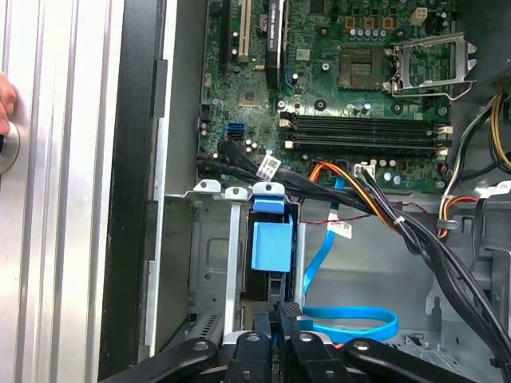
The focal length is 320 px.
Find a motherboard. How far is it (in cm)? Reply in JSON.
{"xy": [350, 88], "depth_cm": 31.2}
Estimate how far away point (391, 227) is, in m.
0.26
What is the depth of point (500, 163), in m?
0.27
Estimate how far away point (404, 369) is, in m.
0.09
